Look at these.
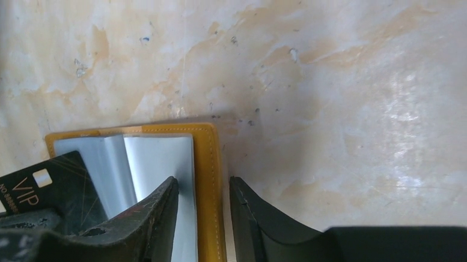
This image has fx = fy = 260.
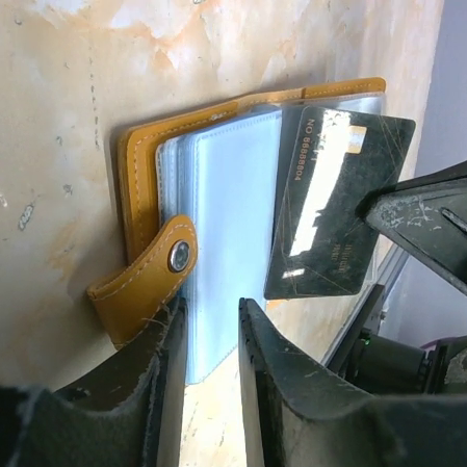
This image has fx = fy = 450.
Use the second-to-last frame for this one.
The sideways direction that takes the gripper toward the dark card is left.
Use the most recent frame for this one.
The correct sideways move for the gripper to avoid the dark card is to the left.
